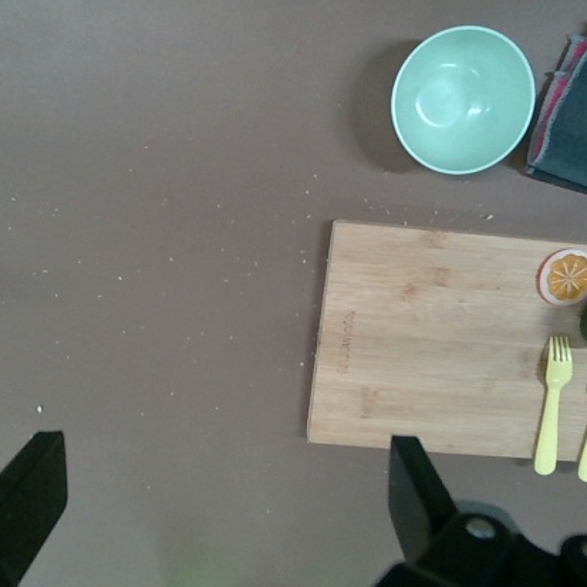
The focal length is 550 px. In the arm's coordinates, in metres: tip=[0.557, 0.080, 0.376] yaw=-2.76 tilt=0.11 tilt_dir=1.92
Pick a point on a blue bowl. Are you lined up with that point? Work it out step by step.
Blue bowl: pixel (462, 93)
Going straight down, the gripper lands at: (255, 224)
Error right in the picture: about 0.188 m
Error up in the picture: about 0.119 m
Picture right, in the arm's axes = (cos(yaw), sin(yaw)) = (cos(-2.76), sin(-2.76)) = (-0.928, -0.372)
Picture up, in the arm's axes = (-sin(yaw), cos(yaw)) = (0.372, -0.928)
Move = error right * picture right + error up * picture up = 0.188 * (-0.928, -0.372) + 0.119 * (0.372, -0.928) = (-0.130, -0.180) m
New position = tip + move = (0.557, 0.080) + (-0.130, -0.180) = (0.427, -0.100) m
Distance to move = sqrt((-0.130)^2 + (-0.180)^2) = 0.222 m
Lined up (within 0.02 m)? 0.222 >= 0.02, so no
